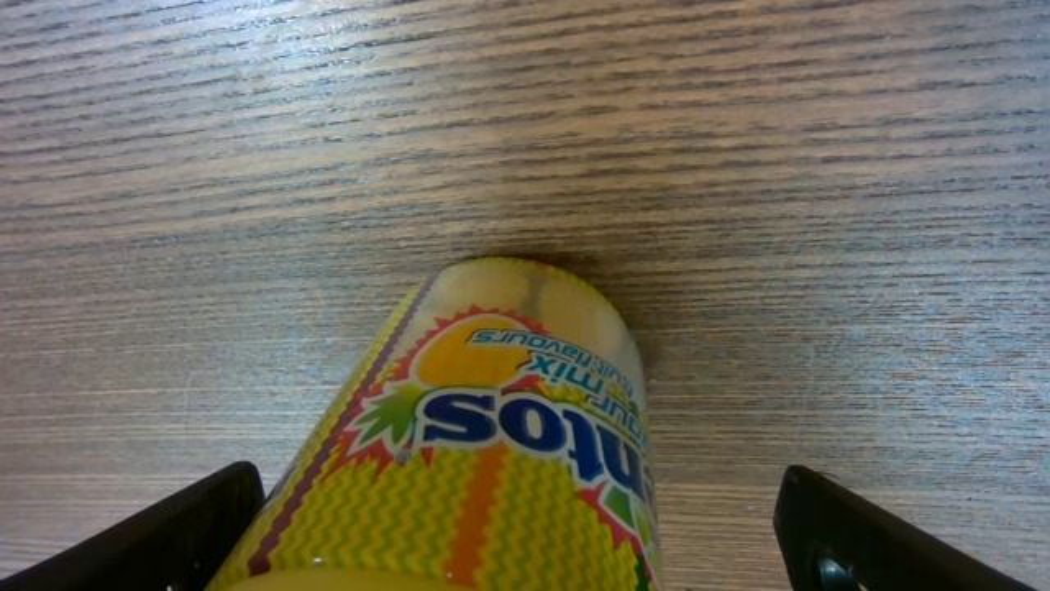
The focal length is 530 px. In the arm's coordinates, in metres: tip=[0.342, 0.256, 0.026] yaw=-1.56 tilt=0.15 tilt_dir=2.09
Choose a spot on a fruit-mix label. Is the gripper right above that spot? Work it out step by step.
Fruit-mix label: at (491, 429)
Going straight down, the gripper lands at: (539, 368)
Error right in the image ~ -0.002 m
Error up in the image ~ 0.029 m (measured parallel to the ground, though from here the point appears below the landing spot)
Image right, in the arm's axes = (cos(yaw), sin(yaw)) = (cos(-1.56), sin(-1.56)) = (0.011, -1.000)
Image up, in the arm's axes = (-sin(yaw), cos(yaw)) = (1.000, 0.011)
Move = error right * image right + error up * image up = -0.002 * (0.011, -1.000) + 0.029 * (1.000, 0.011) = (0.029, 0.002) m
New position = tip + move = (0.342, 0.256) + (0.029, 0.002) = (0.371, 0.258) m
Length of the move = sqrt(0.029**2 + 0.002**2) = 0.029 m
Lined up (within 0.02 m)? 0.029 >= 0.02, so no
